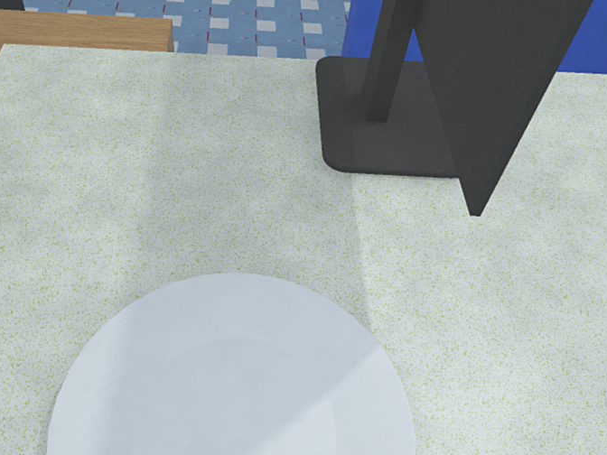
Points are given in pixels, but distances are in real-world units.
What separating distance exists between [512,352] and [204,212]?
318mm

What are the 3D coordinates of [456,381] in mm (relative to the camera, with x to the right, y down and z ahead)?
(128, 130, 491)

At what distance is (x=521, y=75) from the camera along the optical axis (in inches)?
14.34

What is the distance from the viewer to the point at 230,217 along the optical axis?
0.581 m

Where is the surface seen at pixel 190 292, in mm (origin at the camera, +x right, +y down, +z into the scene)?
(-99, 57, 497)

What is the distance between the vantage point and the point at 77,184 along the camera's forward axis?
58.6cm

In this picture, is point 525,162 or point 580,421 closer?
point 580,421

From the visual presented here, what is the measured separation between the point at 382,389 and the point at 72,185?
37.0cm

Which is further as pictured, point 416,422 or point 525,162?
point 525,162

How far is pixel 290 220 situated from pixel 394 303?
135 mm

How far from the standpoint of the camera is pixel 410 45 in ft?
5.405

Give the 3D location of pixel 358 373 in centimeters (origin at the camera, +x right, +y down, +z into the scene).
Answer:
(4.4, 11.9, 47.1)

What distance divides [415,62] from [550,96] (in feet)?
0.601

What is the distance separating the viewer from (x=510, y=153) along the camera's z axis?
38.8 centimetres

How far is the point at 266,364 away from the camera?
0.475 meters

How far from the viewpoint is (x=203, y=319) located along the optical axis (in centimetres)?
48.9

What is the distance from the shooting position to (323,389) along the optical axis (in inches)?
18.39

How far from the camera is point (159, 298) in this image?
0.487 m

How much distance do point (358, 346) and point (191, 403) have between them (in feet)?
0.471

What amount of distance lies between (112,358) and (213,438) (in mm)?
103
